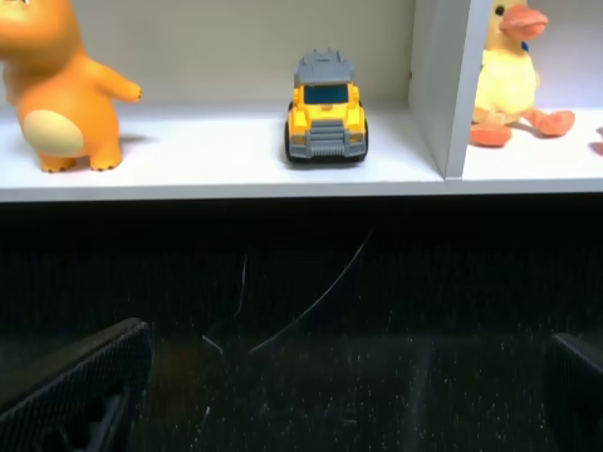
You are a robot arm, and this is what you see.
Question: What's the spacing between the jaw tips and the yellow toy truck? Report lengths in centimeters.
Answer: approx. 21.9cm

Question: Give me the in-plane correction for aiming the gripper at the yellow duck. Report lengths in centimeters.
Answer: right by 13.3cm / up by 3.6cm

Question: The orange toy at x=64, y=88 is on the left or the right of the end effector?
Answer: left

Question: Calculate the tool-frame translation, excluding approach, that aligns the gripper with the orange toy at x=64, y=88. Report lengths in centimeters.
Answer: left by 19.7cm / up by 3.5cm

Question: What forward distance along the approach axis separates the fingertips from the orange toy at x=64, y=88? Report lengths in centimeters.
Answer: approx. 21.4cm

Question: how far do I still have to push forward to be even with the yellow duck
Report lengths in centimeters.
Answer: approx. 29.7cm

